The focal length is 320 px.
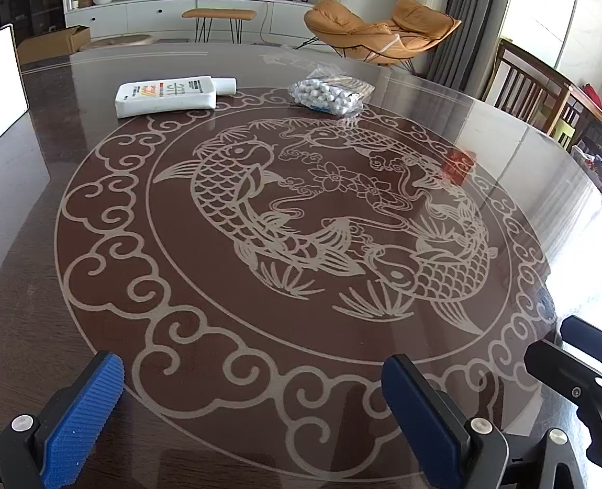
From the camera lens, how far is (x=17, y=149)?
17.9 cm

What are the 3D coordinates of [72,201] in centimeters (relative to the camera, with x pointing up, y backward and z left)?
(2.8, -15.4, 13.3)

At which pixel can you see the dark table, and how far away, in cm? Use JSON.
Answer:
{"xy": [12, 280], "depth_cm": 11.2}

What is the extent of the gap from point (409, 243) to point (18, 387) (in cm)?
21.3

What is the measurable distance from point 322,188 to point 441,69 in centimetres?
270.5

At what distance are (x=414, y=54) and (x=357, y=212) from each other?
1944 mm

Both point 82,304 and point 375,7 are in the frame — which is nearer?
point 82,304

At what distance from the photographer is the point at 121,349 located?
109 millimetres

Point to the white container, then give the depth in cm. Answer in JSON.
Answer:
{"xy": [167, 96], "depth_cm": 22.8}

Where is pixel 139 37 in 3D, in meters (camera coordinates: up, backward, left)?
(1.714, -1.965, 1.204)

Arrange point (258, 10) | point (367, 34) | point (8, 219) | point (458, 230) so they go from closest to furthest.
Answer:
1. point (8, 219)
2. point (458, 230)
3. point (367, 34)
4. point (258, 10)

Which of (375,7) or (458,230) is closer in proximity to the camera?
(458,230)

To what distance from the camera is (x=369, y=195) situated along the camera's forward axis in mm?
208

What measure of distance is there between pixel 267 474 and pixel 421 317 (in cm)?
10.3

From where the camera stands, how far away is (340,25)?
1.704 m

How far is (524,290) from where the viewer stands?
0.611ft

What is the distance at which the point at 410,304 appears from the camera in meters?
0.156

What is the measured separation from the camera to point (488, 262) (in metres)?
0.194

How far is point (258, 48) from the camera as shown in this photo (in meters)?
0.419
